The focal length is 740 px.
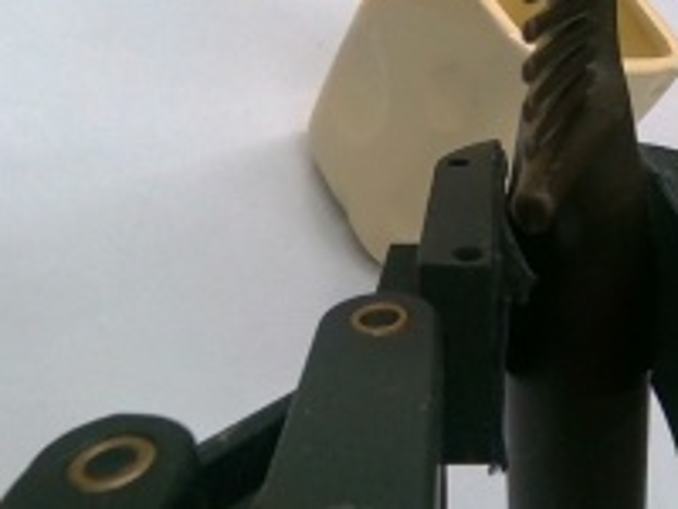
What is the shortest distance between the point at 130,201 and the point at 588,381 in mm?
199

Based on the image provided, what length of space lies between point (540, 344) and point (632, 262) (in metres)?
0.015

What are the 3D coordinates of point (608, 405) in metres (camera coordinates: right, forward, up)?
(0.032, 0.085, -0.018)

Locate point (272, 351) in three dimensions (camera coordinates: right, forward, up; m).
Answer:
(-0.019, 0.240, -0.030)

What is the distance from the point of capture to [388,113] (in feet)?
0.781

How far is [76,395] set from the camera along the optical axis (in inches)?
8.44

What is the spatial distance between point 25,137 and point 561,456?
8.72 inches

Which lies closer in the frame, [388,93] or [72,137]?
[388,93]

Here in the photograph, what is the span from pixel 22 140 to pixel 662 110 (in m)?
0.346

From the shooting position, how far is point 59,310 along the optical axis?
22.7 cm

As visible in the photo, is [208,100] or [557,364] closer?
[557,364]

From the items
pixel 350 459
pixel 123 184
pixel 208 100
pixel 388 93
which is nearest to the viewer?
pixel 350 459

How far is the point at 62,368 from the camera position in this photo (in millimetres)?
217

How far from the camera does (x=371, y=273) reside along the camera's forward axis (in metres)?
0.270

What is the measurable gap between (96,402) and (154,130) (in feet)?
0.344

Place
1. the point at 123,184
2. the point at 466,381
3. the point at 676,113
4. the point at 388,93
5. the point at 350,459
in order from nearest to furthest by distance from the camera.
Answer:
the point at 350,459, the point at 466,381, the point at 388,93, the point at 123,184, the point at 676,113

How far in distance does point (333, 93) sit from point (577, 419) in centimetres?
19.4

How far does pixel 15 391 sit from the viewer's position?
210 millimetres

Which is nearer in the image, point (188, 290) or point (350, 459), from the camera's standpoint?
point (350, 459)

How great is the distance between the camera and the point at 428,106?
22.1 centimetres

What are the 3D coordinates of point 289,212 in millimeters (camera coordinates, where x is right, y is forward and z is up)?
(-16, 276, 16)

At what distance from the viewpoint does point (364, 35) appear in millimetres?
240

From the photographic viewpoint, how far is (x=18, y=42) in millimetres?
282
